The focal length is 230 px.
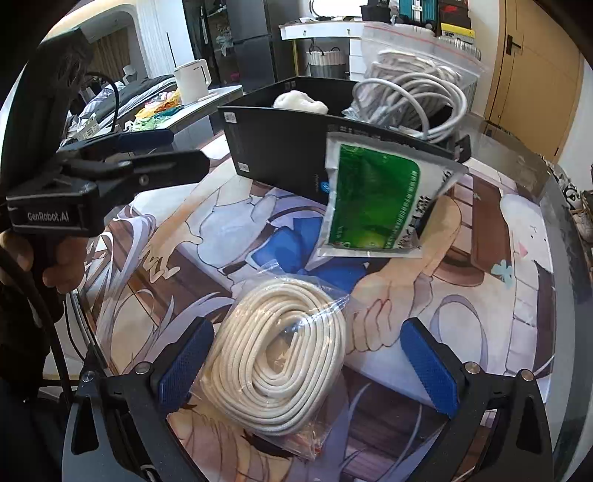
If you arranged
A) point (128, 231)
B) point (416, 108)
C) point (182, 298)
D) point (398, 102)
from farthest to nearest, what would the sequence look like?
1. point (128, 231)
2. point (182, 298)
3. point (398, 102)
4. point (416, 108)

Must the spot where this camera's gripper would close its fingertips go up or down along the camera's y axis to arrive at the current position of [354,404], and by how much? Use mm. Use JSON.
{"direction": "down", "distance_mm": 37}

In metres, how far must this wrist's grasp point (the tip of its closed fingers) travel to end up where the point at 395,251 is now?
0.071

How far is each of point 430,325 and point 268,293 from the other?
0.094 meters

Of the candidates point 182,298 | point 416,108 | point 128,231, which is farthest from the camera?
point 128,231

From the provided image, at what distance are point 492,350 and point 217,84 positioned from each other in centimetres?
327.9

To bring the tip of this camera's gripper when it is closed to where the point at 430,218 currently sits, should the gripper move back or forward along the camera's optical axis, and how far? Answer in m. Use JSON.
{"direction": "forward", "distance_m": 0.033}

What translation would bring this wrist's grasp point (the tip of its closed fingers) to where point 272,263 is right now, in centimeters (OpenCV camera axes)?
(-2.4, -3.2, 1.8)

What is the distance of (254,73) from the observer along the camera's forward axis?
171.6cm

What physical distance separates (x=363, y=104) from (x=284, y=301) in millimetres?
158

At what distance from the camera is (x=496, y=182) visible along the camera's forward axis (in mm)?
193

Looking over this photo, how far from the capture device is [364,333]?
117mm

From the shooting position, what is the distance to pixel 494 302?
0.383 ft

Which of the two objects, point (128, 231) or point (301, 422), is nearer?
point (301, 422)

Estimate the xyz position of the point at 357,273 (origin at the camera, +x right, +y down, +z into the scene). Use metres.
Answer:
(0.031, 0.010, 0.139)

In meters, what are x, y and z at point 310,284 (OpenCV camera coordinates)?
(0.001, 0.014, 0.115)

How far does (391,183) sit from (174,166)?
10.7cm

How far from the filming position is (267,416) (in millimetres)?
80

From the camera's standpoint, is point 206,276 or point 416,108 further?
point 206,276

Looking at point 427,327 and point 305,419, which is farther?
point 427,327

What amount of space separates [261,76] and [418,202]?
2467mm

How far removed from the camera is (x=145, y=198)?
207 millimetres

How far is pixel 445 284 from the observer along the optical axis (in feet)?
0.423

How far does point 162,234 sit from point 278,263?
11.4cm

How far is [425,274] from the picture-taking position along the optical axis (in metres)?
0.135

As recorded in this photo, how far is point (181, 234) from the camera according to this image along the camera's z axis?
0.168 metres

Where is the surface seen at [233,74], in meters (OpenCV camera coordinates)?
(-0.862, -2.110, 1.900)
